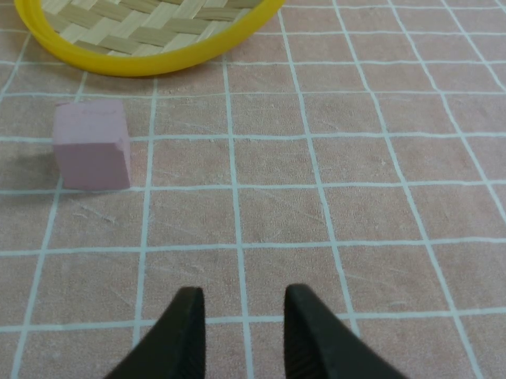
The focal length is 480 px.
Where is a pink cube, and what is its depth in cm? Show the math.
Pixel: (90, 137)
Edges: (90, 101), (93, 190)
Span in the image = √((93 - 90)² + (190 - 101)²) = 89 px
Physical span ≈ 4.7 cm
Distance = focal length · physical span / span in the image = 480 · 4.7 / 89 = 25.3 cm
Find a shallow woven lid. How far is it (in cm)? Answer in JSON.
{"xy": [121, 28], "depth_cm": 34.9}
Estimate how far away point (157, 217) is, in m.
0.250
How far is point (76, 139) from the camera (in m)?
0.237
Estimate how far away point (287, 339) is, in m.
0.112
